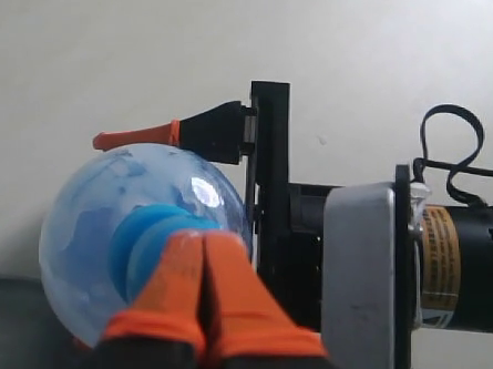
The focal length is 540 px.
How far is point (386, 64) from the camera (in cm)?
50.1
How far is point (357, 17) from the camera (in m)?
0.512
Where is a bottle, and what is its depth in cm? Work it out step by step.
Location: (141, 191)
Opposite edges: (42, 281), (225, 177)
Size in pixels = sqrt((225 - 42)^2 + (281 - 177)^2) = 210 px
Real size: about 8.7 cm
Distance from the camera = focal length * real size / size in pixels = 540 * 8.7 / 210 = 22.4 cm
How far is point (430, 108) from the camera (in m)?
0.496
